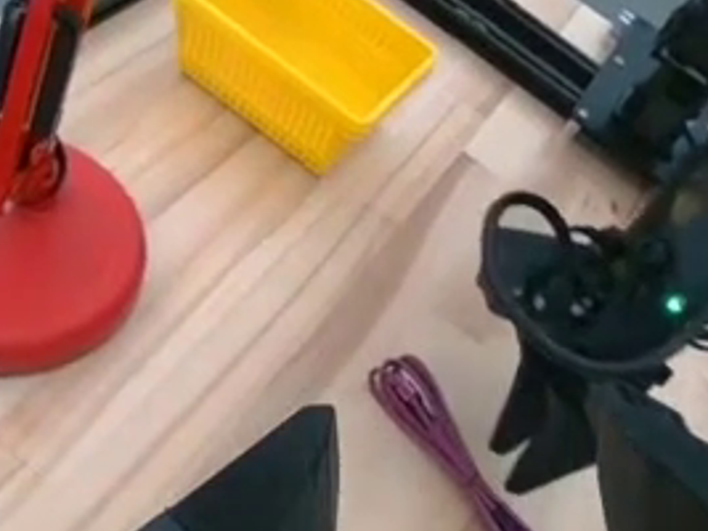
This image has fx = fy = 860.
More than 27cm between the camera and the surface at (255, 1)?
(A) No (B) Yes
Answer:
(B)
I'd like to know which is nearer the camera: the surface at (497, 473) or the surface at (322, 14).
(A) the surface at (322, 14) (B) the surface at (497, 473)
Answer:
(B)
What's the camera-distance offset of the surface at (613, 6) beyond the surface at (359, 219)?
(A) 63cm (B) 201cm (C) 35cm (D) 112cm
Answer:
(B)
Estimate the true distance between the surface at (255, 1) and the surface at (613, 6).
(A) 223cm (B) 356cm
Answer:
(A)
